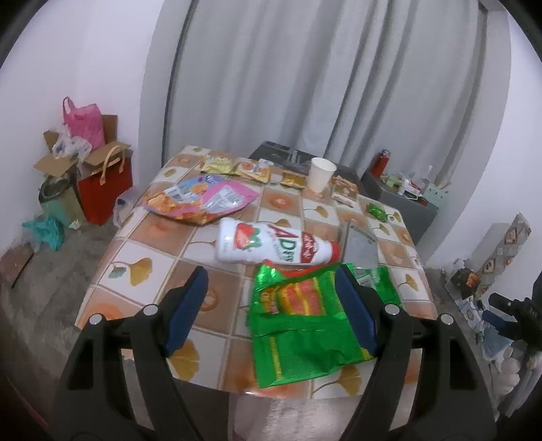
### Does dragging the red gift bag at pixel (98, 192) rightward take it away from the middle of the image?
no

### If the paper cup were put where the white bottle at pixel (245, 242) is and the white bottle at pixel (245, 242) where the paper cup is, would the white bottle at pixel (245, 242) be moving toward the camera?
no

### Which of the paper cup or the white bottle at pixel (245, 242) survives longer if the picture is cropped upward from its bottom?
the paper cup

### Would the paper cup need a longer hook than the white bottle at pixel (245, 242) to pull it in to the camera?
yes

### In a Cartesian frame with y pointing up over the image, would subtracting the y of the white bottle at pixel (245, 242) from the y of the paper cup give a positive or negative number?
positive

